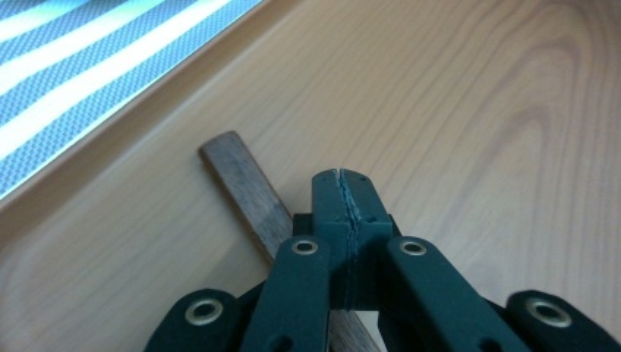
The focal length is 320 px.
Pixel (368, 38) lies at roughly 7 inches from the camera.
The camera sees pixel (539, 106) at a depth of 7 inches.
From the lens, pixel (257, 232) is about 4 inches away.
